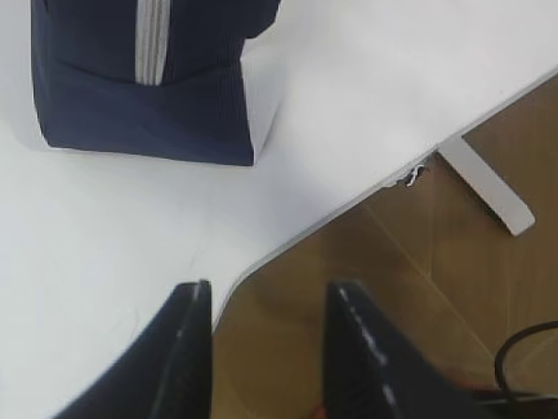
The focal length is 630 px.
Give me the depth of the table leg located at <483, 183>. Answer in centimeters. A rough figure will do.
135 cm
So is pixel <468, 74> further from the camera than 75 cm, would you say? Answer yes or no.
no
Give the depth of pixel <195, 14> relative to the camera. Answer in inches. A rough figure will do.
11 in
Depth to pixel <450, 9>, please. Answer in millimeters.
496 mm
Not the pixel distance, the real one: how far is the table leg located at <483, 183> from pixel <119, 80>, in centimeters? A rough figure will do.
115 cm
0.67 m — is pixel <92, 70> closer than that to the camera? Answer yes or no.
yes
